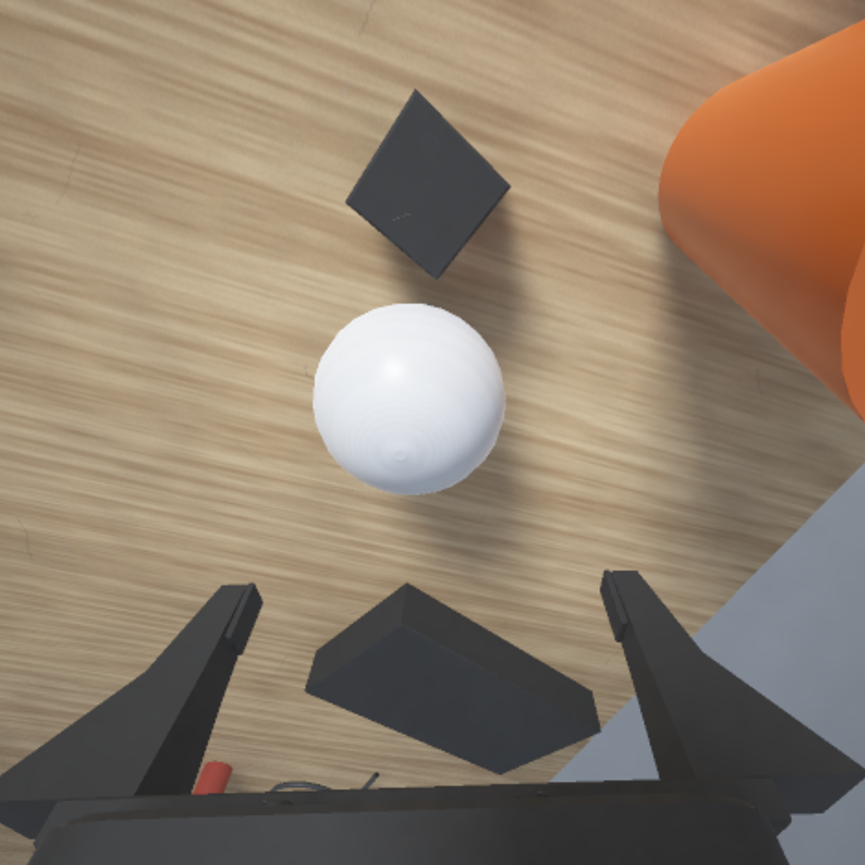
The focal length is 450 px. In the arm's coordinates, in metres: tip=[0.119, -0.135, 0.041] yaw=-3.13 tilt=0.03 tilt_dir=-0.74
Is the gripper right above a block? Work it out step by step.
Block: at (427, 188)
Where the gripper would land: (438, 487)
Error right in the picture ≈ 0.002 m
Error up in the picture ≈ 0.082 m
Picture right, in the arm's axes = (cos(yaw), sin(yaw)) = (cos(-3.13), sin(-3.13)) = (-1.000, -0.012)
Picture up, in the arm's axes = (-sin(yaw), cos(yaw)) = (0.012, -1.000)
Move = error right × picture right + error up × picture up = 0.002 × (-1.000, -0.012) + 0.082 × (0.012, -1.000) = (-0.001, -0.082) m
New position = tip + move = (0.119, -0.135) + (-0.001, -0.082) = (0.118, -0.217) m
Length of the move = √((-0.001)² + (-0.082)²) = 0.082 m
Lined up (within 0.02 m)? 0.082 ≥ 0.02, so no
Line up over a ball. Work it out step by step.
Ball: at (409, 398)
Where the gripper would land: (438, 487)
Error right in the picture ≈ -0.004 m
Error up in the picture ≈ 0.040 m
Picture right, in the arm's axes = (cos(yaw), sin(yaw)) = (cos(-3.13), sin(-3.13)) = (-1.000, -0.012)
Picture up, in the arm's axes = (-sin(yaw), cos(yaw)) = (0.012, -1.000)
Move = error right × picture right + error up × picture up = -0.004 × (-1.000, -0.012) + 0.040 × (0.012, -1.000) = (0.004, -0.040) m
New position = tip + move = (0.119, -0.135) + (0.004, -0.040) = (0.123, -0.175) m
Length of the move = √(0.004² + (-0.040)²) = 0.040 m
Lined up before the move (within 0.02 m)? 0.040 ≥ 0.02, so no
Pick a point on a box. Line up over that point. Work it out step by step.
Box: at (451, 685)
Where the gripper would land: (438, 487)
Error right in the picture ≈ -0.004 m
Error up in the picture ≈ -0.143 m
Picture right, in the arm's axes = (cos(yaw), sin(yaw)) = (cos(-3.13), sin(-3.13)) = (-1.000, -0.012)
Picture up, in the arm's axes = (-sin(yaw), cos(yaw)) = (0.012, -1.000)
Move = error right × picture right + error up × picture up = -0.004 × (-1.000, -0.012) + (-0.143) × (0.012, -1.000) = (0.002, 0.143) m
New position = tip + move = (0.119, -0.135) + (0.002, 0.143) = (0.121, 0.008) m
Length of the move = √(0.002² + 0.143²) = 0.143 m
Lined up before the move (within 0.02 m)? 0.143 ≥ 0.02, so no
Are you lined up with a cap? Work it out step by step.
Cap: at (214, 777)
Where the gripper would land: (438, 487)
Error right in the picture ≈ -0.186 m
Error up in the picture ≈ -0.293 m
Picture right, in the arm's axes = (cos(yaw), sin(yaw)) = (cos(-3.13), sin(-3.13)) = (-1.000, -0.012)
Picture up, in the arm's axes = (-sin(yaw), cos(yaw)) = (0.012, -1.000)
Move = error right × picture right + error up × picture up = -0.186 × (-1.000, -0.012) + (-0.293) × (0.012, -1.000) = (0.182, 0.295) m
New position = tip + move = (0.119, -0.135) + (0.182, 0.295) = (0.301, 0.160) m
Length of the move = √(0.182² + 0.295²) = 0.347 m
Lined up (within 0.02 m)? 0.347 ≥ 0.02, so no
